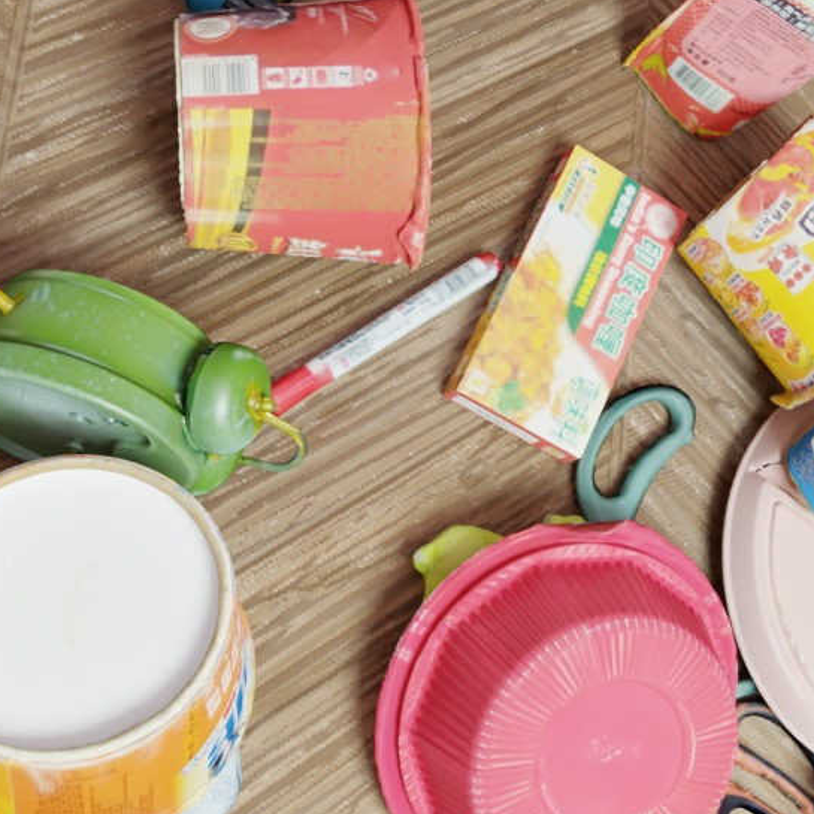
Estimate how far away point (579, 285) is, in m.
0.726
